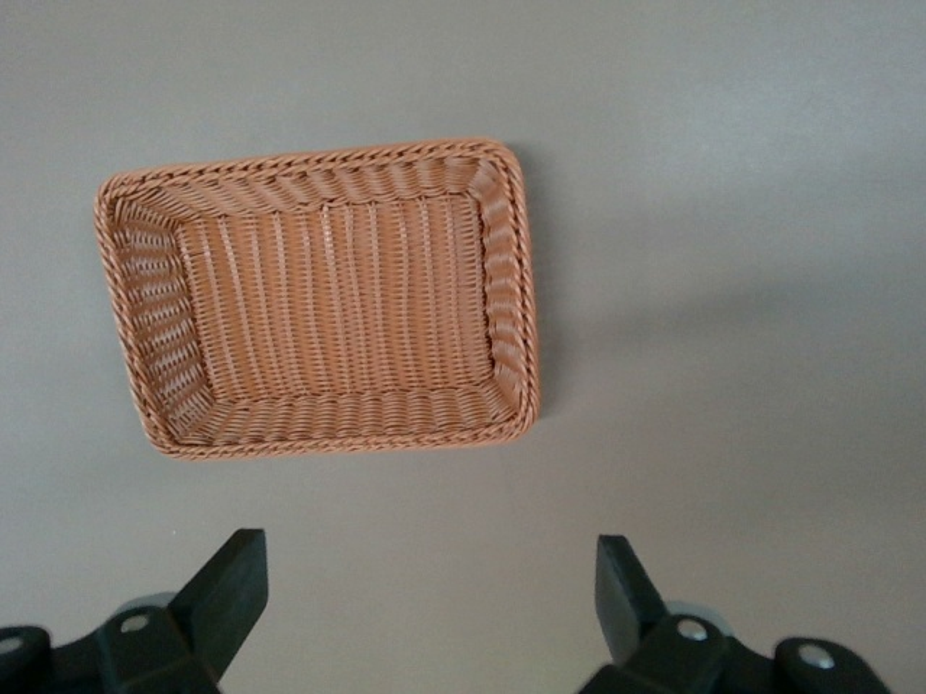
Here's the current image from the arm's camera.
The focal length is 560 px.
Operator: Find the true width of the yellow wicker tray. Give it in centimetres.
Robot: 24.4 centimeters
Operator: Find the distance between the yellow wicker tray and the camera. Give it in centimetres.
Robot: 51.0 centimeters
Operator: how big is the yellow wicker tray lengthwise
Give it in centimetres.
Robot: 34.4 centimeters
